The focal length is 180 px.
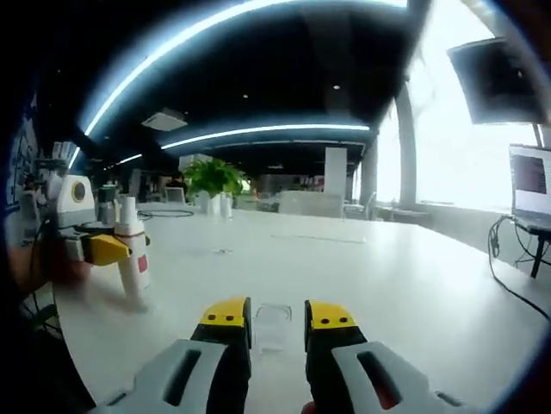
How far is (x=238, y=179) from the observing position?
39.10 inches

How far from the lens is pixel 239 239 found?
488 mm

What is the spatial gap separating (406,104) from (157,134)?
5.475 meters

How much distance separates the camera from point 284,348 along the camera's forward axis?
0.119m

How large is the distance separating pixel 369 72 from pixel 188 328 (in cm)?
323.1

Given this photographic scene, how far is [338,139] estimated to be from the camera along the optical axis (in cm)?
462.8

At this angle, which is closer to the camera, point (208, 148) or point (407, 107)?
point (407, 107)

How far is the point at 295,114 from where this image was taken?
3436mm

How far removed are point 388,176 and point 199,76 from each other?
12.256ft

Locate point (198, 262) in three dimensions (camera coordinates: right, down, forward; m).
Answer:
(-0.150, 0.088, 0.291)

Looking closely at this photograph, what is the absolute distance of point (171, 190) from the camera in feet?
10.419

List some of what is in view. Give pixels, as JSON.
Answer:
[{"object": "small clear plastic cover", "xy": [273, 327]}]

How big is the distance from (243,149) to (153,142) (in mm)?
2838

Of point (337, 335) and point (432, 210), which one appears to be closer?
point (337, 335)

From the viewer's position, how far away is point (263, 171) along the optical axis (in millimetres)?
5220

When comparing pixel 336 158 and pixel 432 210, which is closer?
pixel 432 210

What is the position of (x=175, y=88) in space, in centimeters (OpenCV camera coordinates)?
(-191.3, -220.0, 224.0)

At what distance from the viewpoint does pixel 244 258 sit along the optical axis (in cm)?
33.9
